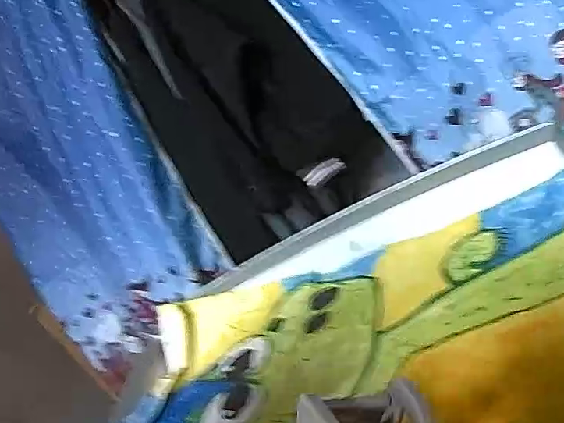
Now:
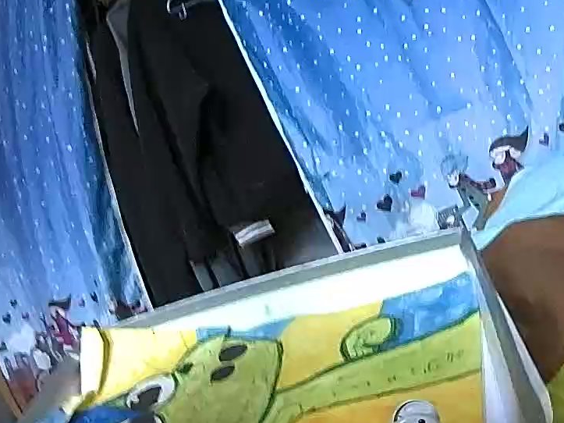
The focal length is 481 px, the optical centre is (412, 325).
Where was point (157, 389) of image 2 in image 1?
[250, 352]
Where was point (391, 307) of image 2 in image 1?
[491, 219]
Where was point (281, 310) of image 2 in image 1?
[368, 243]
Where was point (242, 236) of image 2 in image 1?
[311, 178]
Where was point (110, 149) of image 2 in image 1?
[156, 124]
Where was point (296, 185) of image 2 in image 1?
[357, 116]
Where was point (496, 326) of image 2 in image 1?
out of view
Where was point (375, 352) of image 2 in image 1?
[483, 271]
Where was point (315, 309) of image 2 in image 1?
[406, 235]
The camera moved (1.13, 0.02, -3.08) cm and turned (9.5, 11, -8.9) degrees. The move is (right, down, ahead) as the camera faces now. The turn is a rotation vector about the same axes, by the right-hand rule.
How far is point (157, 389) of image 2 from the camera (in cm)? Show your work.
In image 1: (250, 352)
Lens distortion: too large to triangulate
Estimated depth ~ 31.8 cm
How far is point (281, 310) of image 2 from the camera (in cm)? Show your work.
In image 1: (368, 243)
Lens distortion: small
With the camera's turn undone = (368, 243) rotated by (-9.5, -11, 8.9) degrees = (281, 309)
Shift in y = 309 - 310 = -1 px, too small to triangulate
Estimated depth ~ 34.2 cm
